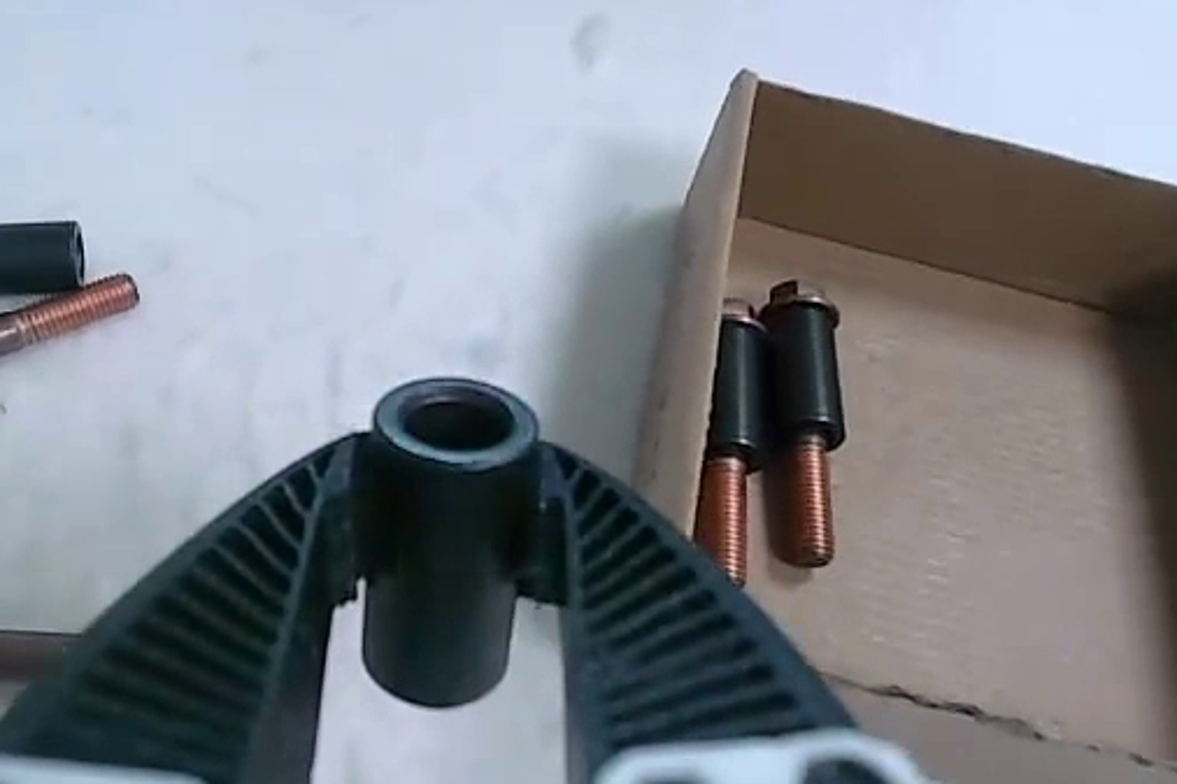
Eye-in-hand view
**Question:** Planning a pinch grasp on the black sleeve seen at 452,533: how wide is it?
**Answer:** 0.021 m

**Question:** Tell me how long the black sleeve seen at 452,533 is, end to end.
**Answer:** 0.042 m

